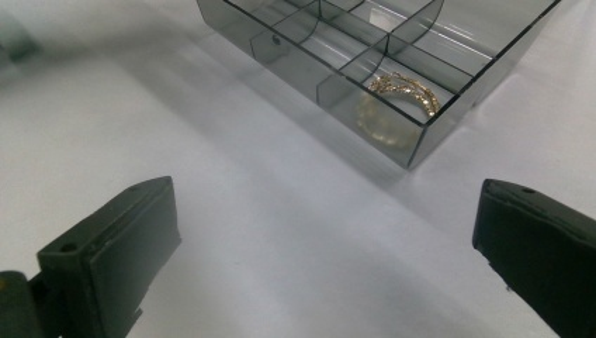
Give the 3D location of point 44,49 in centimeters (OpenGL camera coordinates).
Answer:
(-20.2, 9.5, -24.2)

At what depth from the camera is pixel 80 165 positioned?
0.587 feet

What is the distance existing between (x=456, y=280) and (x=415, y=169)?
56 mm

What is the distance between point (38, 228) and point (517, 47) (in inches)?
10.38

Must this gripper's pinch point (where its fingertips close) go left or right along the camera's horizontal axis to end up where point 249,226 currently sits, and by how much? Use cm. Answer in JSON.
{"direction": "left", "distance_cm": 3.2}

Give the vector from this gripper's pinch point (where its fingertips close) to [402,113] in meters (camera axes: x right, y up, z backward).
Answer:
(0.033, 0.029, -0.010)

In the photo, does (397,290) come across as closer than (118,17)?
Yes

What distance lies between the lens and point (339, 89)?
0.480 ft

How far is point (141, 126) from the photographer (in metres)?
0.191

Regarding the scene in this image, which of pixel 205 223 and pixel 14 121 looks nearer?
pixel 205 223

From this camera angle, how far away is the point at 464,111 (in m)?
0.163

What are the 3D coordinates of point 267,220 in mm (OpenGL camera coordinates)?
(-15, -26, -151)

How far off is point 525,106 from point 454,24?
3.12 inches

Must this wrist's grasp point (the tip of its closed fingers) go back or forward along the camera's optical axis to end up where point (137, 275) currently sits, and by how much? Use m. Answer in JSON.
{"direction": "back", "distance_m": 0.041}

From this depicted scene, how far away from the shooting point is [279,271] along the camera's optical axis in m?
0.138

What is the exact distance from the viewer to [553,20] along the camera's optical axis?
0.214m

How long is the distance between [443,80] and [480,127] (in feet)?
0.125

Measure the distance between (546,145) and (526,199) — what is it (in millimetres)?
130

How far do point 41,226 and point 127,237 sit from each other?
13.7 cm

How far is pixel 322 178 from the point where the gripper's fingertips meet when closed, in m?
0.049

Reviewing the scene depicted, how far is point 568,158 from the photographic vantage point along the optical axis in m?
0.156

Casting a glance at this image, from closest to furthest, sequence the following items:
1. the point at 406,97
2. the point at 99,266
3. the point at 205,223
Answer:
the point at 99,266 → the point at 205,223 → the point at 406,97

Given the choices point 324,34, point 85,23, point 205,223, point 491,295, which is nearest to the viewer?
point 491,295

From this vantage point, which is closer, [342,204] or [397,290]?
[397,290]

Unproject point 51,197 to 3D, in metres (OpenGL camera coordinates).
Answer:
(-0.137, -0.016, -0.169)

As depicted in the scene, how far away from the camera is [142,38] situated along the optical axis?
0.783 ft

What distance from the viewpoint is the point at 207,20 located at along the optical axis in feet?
0.717
